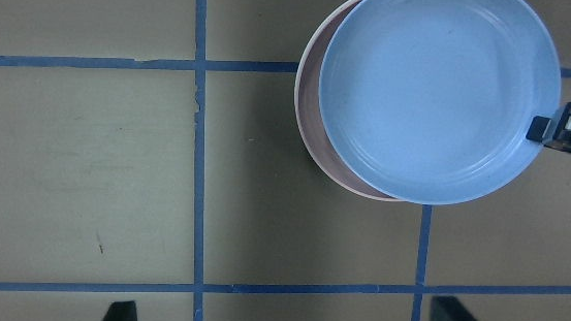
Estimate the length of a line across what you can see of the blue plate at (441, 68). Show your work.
Real size ≈ 18.9 cm
Opposite edges: (331, 42), (528, 124)
Size in pixels = √((528 − 331)² + (124 − 42)²) = 213 px
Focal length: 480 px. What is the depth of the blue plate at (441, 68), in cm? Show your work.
Depth = focal length × real size / size in pixels = 480 × 18.9 / 213 = 42.6 cm
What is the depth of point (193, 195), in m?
0.52
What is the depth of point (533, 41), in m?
0.41
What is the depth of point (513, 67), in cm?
42.4
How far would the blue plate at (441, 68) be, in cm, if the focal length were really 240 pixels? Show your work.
Depth = focal length × real size / size in pixels = 240 × 18.9 / 213 = 21.3 cm
